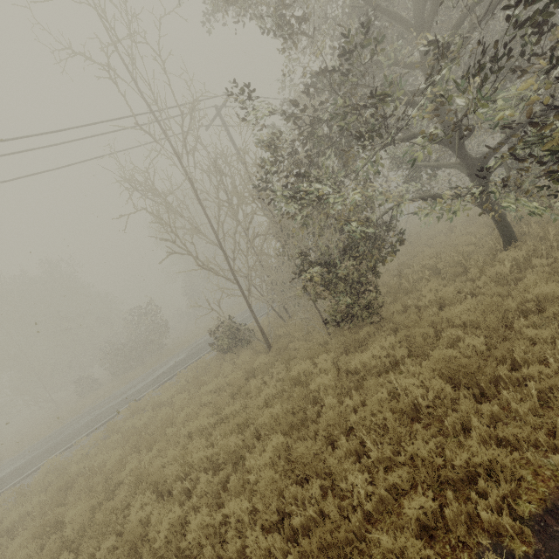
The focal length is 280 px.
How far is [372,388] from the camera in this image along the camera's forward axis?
5.75 m

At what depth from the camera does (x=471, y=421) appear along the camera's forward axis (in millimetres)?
4293

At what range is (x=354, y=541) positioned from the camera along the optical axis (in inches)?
134

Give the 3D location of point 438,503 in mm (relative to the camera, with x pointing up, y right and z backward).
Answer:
(-2909, 2070, -3629)

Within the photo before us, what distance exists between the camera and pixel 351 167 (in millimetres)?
10164

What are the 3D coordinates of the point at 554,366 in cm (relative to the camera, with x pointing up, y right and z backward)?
(-131, 415, -422)

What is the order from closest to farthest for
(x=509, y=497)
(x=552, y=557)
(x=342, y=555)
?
(x=552, y=557), (x=509, y=497), (x=342, y=555)

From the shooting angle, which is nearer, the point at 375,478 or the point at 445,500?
the point at 445,500

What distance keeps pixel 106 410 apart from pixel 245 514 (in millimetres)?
15646

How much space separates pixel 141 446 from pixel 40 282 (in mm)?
32367

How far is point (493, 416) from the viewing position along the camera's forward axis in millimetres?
4277

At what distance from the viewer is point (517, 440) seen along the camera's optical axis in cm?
387

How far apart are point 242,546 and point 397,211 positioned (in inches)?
359

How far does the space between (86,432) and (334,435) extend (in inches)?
577

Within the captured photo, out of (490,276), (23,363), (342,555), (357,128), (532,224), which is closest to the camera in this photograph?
(342,555)

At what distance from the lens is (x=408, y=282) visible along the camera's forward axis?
1038 centimetres

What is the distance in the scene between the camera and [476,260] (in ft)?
29.2

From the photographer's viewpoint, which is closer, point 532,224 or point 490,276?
point 490,276

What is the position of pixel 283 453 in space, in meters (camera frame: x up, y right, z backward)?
(-3.41, 0.08, -5.46)

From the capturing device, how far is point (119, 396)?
18.2 m

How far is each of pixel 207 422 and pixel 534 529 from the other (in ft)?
23.6

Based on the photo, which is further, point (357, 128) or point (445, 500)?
point (357, 128)
